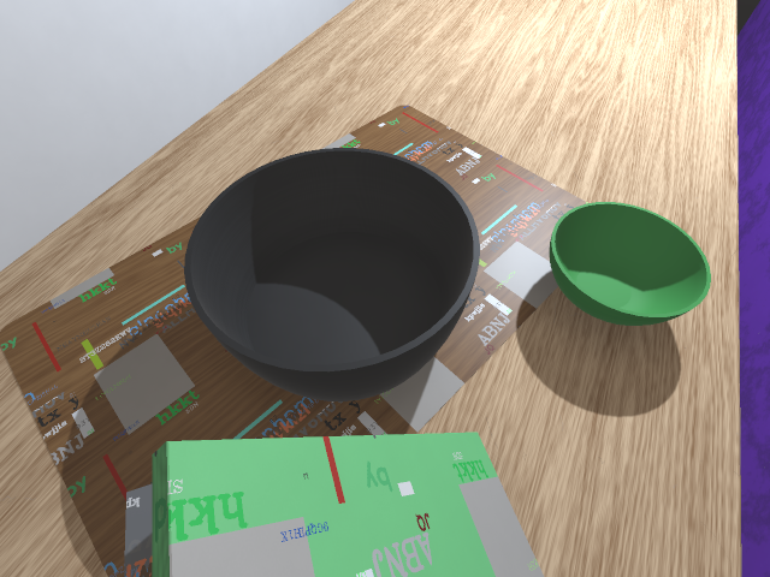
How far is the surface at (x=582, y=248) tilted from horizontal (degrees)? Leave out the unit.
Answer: 45
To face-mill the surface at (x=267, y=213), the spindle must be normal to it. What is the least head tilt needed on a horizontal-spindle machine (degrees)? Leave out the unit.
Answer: 8
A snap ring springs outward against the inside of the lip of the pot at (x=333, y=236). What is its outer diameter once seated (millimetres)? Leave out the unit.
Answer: 207
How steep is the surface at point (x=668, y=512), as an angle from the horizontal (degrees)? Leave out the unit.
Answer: 0
